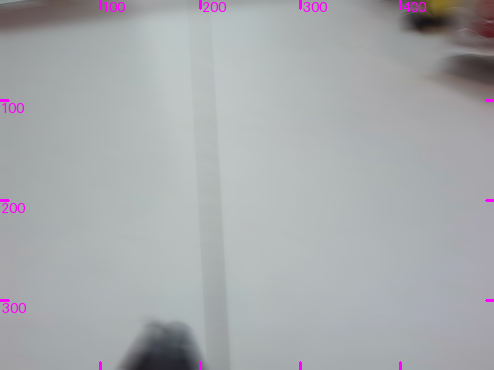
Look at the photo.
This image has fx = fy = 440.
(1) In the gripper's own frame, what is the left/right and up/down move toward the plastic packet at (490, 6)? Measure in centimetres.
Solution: 21.3 right, 0.3 up
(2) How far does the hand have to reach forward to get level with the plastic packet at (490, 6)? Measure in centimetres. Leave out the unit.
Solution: 28.6
